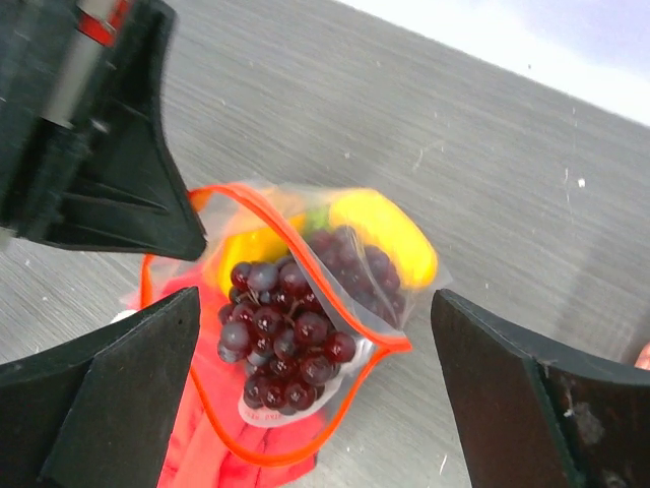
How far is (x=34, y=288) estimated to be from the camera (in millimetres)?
462

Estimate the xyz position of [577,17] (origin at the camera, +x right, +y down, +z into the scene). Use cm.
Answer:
(28.5, -25.5, 43.6)

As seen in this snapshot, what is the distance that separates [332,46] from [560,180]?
1.107ft

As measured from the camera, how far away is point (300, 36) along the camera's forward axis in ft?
1.829

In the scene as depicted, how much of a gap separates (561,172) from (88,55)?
18.52 inches

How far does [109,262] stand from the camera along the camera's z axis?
0.463 m

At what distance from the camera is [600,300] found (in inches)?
15.38

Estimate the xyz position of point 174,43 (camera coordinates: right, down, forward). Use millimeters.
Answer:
(-213, -301, 580)

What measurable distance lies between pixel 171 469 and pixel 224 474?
0.041 meters

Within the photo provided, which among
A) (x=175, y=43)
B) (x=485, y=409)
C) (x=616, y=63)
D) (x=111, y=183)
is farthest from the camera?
(x=175, y=43)

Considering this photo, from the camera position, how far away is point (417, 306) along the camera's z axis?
40.8cm

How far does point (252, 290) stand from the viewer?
28.3cm

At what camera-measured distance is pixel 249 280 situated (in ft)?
0.890

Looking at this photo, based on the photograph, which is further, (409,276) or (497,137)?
(497,137)

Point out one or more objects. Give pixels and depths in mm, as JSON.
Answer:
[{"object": "yellow fruit", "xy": [391, 234], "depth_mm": 342}]

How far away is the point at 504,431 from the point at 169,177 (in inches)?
6.15

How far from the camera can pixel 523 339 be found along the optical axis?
94mm

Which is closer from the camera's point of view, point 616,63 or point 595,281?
point 595,281
